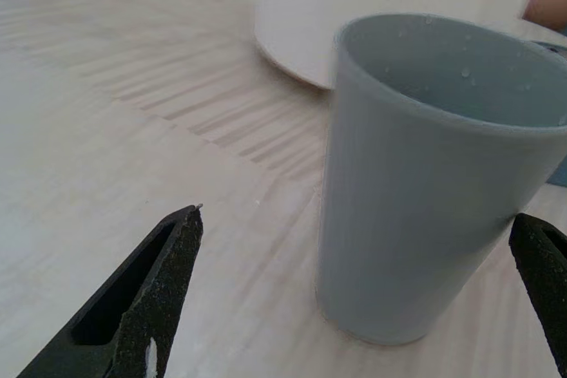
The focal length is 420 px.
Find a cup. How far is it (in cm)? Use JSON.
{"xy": [430, 182], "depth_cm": 11.4}
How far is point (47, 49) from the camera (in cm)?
35.3
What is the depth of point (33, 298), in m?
0.180
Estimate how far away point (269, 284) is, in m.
0.202
